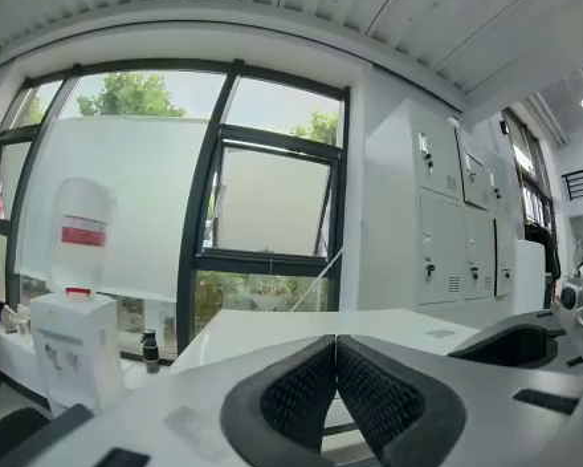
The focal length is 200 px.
> Between pixel [473, 157] and pixel [268, 211], how much farther out is the latter (centimeters)?
64.8 centimetres
> Can you tell how far pixel [486, 334] is from the camera (centimeters)?
11.2 centimetres
> Tell me by how much pixel [167, 353] is farther from the camera than pixel [402, 199]. Use centimeters.
39.1 centimetres
> What's the distance to pixel [157, 133] from the camera position (centimeters)?
122.7 centimetres
> Pixel [229, 60] is less than 300 centimetres from camera, true? Return a boolean.
true
